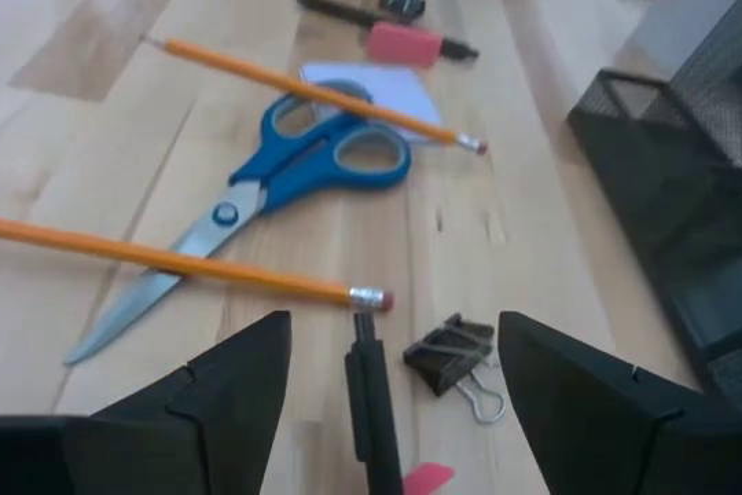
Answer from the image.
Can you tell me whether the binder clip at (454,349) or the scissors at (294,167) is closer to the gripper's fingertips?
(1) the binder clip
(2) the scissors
(1)
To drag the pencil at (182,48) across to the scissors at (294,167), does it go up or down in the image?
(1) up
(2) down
(2)
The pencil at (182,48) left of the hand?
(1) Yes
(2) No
(1)
